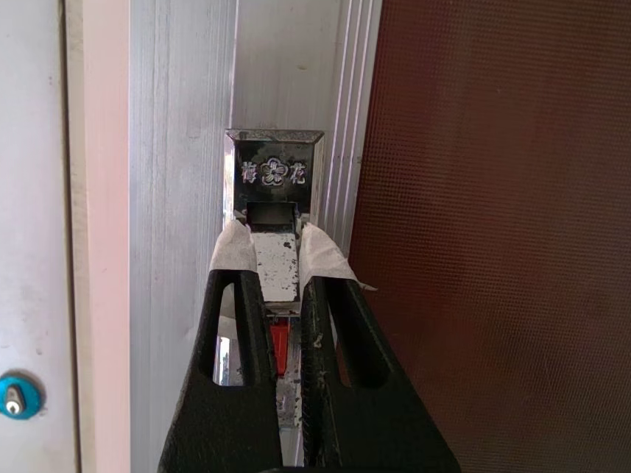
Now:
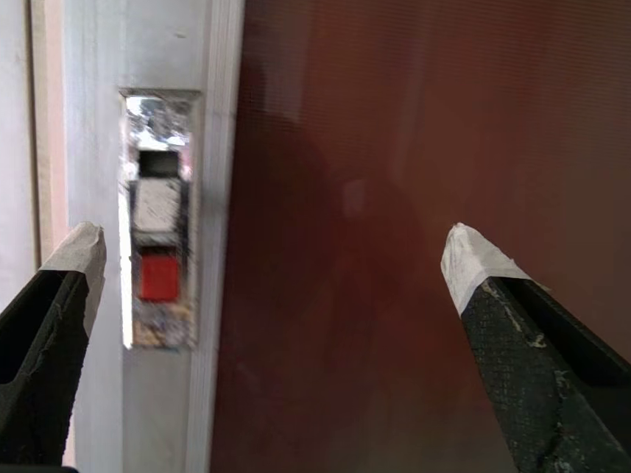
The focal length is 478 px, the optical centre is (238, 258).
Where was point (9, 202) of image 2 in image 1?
[39, 227]
